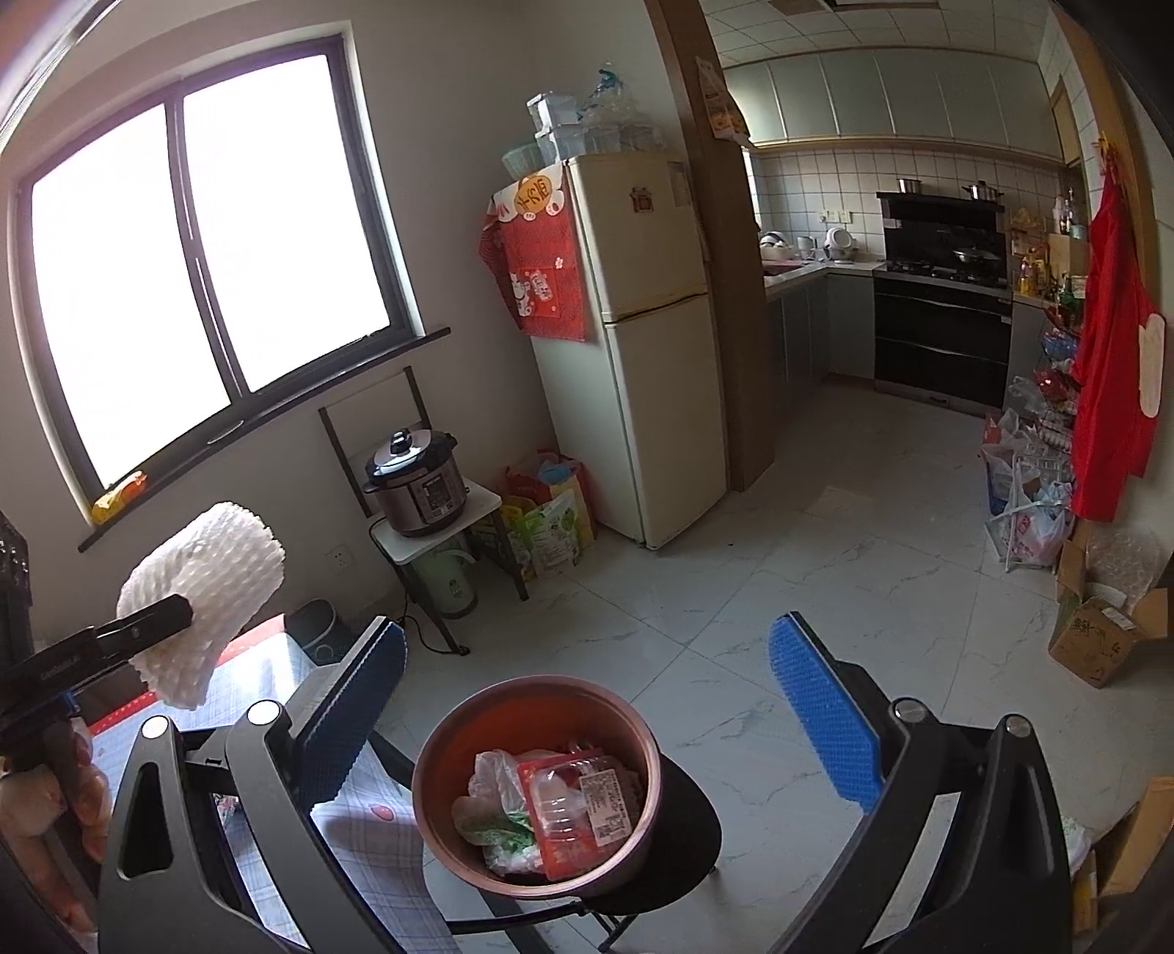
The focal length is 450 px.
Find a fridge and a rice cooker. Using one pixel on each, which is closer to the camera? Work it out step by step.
Fridge: pixel (646, 346), depth ≈ 133.9 cm
Rice cooker: pixel (415, 485), depth ≈ 121.2 cm
Depths: 121.2 < 133.9
Answer: rice cooker
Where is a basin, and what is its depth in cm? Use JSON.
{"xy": [470, 742], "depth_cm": 45.5}
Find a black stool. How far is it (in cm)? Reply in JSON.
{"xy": [687, 823], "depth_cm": 50.2}
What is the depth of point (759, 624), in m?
1.291
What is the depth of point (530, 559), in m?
1.653
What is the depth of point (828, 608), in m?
1.264
